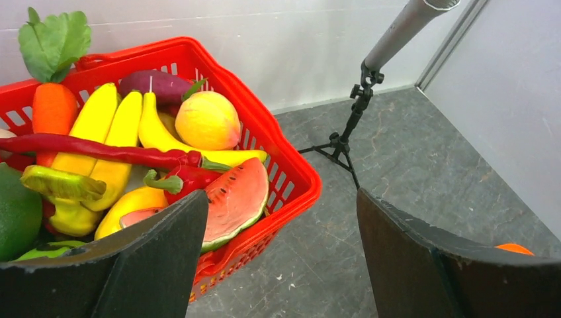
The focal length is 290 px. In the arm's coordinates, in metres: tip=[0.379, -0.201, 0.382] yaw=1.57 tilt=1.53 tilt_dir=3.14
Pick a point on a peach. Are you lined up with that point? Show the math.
Peach: at (207, 120)
Where the gripper would land, going straight down: (248, 315)
Gap right in the picture ≈ -0.072 m
Gap up in the picture ≈ 0.167 m
Picture right, in the arm's axes = (cos(yaw), sin(yaw)) = (cos(1.57), sin(1.57)) = (0.001, 1.000)
Picture up, in the arm's axes = (-sin(yaw), cos(yaw)) = (-1.000, 0.001)
Move = gap right × picture right + gap up × picture up = -0.072 × (0.001, 1.000) + 0.167 × (-1.000, 0.001) = (-0.167, -0.072) m
Goal = tip + move = (0.379, -0.201) + (-0.167, -0.072) = (0.212, -0.273) m
Distance to move = √((-0.167)² + (-0.072)²) = 0.182 m
Lined up (within 0.02 m)? 0.182 ≥ 0.02, so no
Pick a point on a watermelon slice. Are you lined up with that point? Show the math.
Watermelon slice: at (235, 199)
Where the gripper would land, going straight down: (248, 315)
Gap right in the picture ≈ -0.029 m
Gap up in the picture ≈ 0.064 m
Picture right, in the arm's axes = (cos(yaw), sin(yaw)) = (cos(1.57), sin(1.57)) = (0.001, 1.000)
Picture up, in the arm's axes = (-sin(yaw), cos(yaw)) = (-1.000, 0.001)
Move = gap right × picture right + gap up × picture up = -0.029 × (0.001, 1.000) + 0.064 × (-1.000, 0.001) = (-0.064, -0.029) m
Goal = tip + move = (0.379, -0.201) + (-0.064, -0.029) = (0.315, -0.230) m
Distance to move = √((-0.064)² + (-0.029)²) = 0.070 m
Lined up (within 0.02 m)? 0.070 ≥ 0.02, so no
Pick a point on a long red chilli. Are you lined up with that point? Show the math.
Long red chilli: at (99, 149)
Where the gripper would land, going straight down: (248, 315)
Gap right in the picture ≈ -0.175 m
Gap up in the picture ≈ 0.113 m
Picture right, in the arm's axes = (cos(yaw), sin(yaw)) = (cos(1.57), sin(1.57)) = (0.001, 1.000)
Picture up, in the arm's axes = (-sin(yaw), cos(yaw)) = (-1.000, 0.001)
Move = gap right × picture right + gap up × picture up = -0.175 × (0.001, 1.000) + 0.113 × (-1.000, 0.001) = (-0.113, -0.175) m
Goal = tip + move = (0.379, -0.201) + (-0.113, -0.175) = (0.266, -0.376) m
Distance to move = √((-0.113)² + (-0.175)²) = 0.208 m
Lined up (within 0.02 m)? 0.208 ≥ 0.02, so no
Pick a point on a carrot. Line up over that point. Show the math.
Carrot: at (53, 109)
Where the gripper would land, going straight down: (248, 315)
Gap right in the picture ≈ -0.243 m
Gap up in the picture ≈ 0.164 m
Picture right, in the arm's axes = (cos(yaw), sin(yaw)) = (cos(1.57), sin(1.57)) = (0.001, 1.000)
Picture up, in the arm's axes = (-sin(yaw), cos(yaw)) = (-1.000, 0.001)
Move = gap right × picture right + gap up × picture up = -0.243 × (0.001, 1.000) + 0.164 × (-1.000, 0.001) = (-0.164, -0.243) m
Goal = tip + move = (0.379, -0.201) + (-0.164, -0.243) = (0.215, -0.444) m
Distance to move = √((-0.164)² + (-0.243)²) = 0.293 m
Already lined up (within 0.02 m)? 0.293 ≥ 0.02, so no
